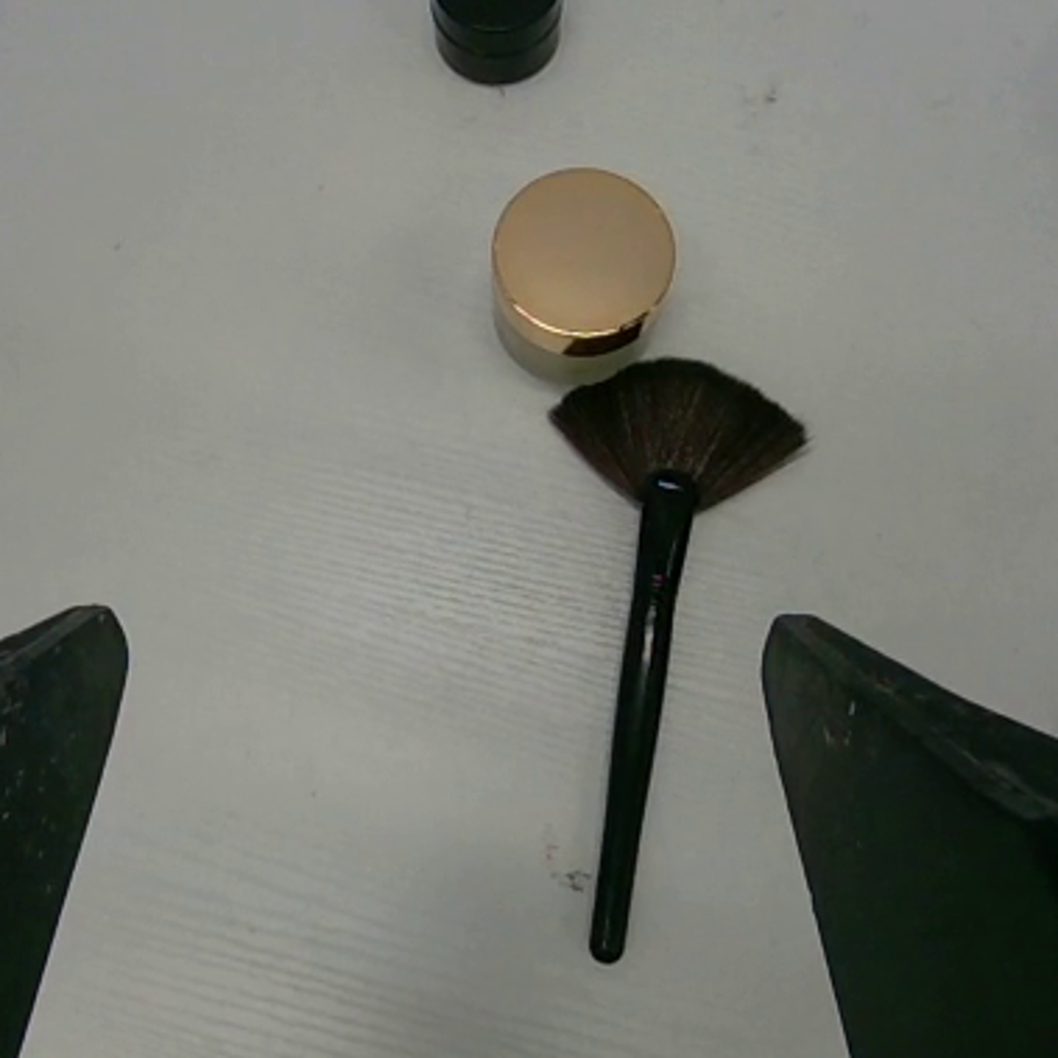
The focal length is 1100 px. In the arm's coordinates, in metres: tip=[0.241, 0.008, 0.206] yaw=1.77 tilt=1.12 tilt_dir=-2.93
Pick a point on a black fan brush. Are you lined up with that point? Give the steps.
Black fan brush: pixel (676, 434)
Where the gripper would land if lowered straight down: (473, 713)
Offset right in the picture ~ 0.064 m
Offset up in the picture ~ 0.087 m
Picture right, in the arm's axes = (cos(yaw), sin(yaw)) = (cos(1.77), sin(1.77)) = (-0.198, 0.980)
Picture up, in the arm's axes = (-sin(yaw), cos(yaw)) = (-0.980, -0.198)
Move = offset right * picture right + offset up * picture up = 0.064 * (-0.198, 0.980) + 0.087 * (-0.980, -0.198) = (-0.098, 0.045) m
Target = tip + move = (0.241, 0.008) + (-0.098, 0.045) = (0.143, 0.053) m
Distance to move = sqrt((-0.098)**2 + 0.045**2) = 0.108 m
Lined up (within 0.02 m)? 0.108 >= 0.02, so no
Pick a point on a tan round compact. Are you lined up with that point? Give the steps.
Tan round compact: pixel (584, 241)
Where the gripper would land if lowered straight down: (473, 713)
Offset right in the picture ~ 0.032 m
Offset up in the picture ~ 0.135 m
Picture right, in the arm's axes = (cos(yaw), sin(yaw)) = (cos(1.77), sin(1.77)) = (-0.198, 0.980)
Picture up, in the arm's axes = (-sin(yaw), cos(yaw)) = (-0.980, -0.198)
Move = offset right * picture right + offset up * picture up = 0.032 * (-0.198, 0.980) + 0.135 * (-0.980, -0.198) = (-0.139, 0.005) m
Target = tip + move = (0.241, 0.008) + (-0.139, 0.005) = (0.102, 0.013) m
Distance to move = sqrt((-0.139)**2 + 0.005**2) = 0.139 m
Lined up (within 0.02 m)? 0.139 >= 0.02, so no
